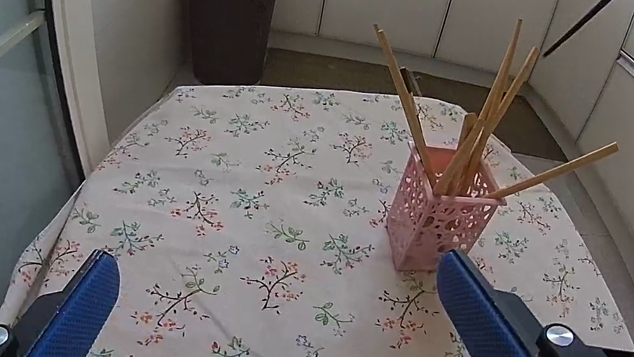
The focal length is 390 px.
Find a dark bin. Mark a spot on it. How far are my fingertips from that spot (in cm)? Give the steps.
Where the fingertips would meet: pixel (279, 247), depth ~ 13.1 cm
Dark bin: pixel (229, 0), depth ~ 90.1 cm
Ahead = object depth - fingertip depth = 90.1 - 13.1 = 77.0 cm
Right of the fingertips ~ -12.3 cm
Down from the fingertips ~ -38.4 cm
Straight-line distance = sqrt(ahead**2 + right**2 + down**2) = sqrt(77.0**2 + (-12.3)**2 + (-38.4)**2) = 86.9 cm
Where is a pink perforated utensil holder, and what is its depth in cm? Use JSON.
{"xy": [427, 224], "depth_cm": 31.1}
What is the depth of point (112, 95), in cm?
71.8
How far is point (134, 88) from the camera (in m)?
0.821
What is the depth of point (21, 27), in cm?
26.6
